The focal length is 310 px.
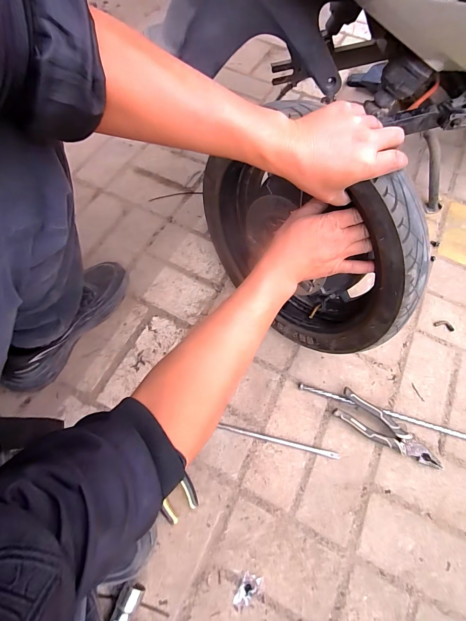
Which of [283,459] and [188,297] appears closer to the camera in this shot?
[283,459]

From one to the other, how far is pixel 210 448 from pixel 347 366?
0.289 meters

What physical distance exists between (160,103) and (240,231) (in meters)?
0.339

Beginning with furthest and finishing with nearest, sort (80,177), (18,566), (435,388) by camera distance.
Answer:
(80,177) > (435,388) > (18,566)

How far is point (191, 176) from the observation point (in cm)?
76.6

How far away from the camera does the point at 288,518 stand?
0.539 metres

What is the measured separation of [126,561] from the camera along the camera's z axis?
50.2cm

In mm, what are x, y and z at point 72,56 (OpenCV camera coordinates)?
(-107, -173, 198)

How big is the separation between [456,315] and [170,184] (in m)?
0.732

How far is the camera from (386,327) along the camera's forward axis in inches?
15.07

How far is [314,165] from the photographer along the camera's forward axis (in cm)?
26.7

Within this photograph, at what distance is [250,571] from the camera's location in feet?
1.714

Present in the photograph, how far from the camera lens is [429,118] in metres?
0.455

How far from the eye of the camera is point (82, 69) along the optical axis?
0.202 meters

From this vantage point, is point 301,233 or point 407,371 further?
point 407,371

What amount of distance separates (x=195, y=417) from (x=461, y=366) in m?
0.560

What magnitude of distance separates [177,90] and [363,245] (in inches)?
10.08

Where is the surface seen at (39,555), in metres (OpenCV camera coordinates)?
(-0.094, 0.119, 0.190)

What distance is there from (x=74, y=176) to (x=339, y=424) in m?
0.820

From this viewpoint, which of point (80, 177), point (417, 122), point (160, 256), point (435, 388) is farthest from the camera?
point (80, 177)

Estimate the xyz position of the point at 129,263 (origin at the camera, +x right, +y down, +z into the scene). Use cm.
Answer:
(-22.2, -11.4, 70.5)

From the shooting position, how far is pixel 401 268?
317 mm

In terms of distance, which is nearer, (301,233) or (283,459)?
(301,233)
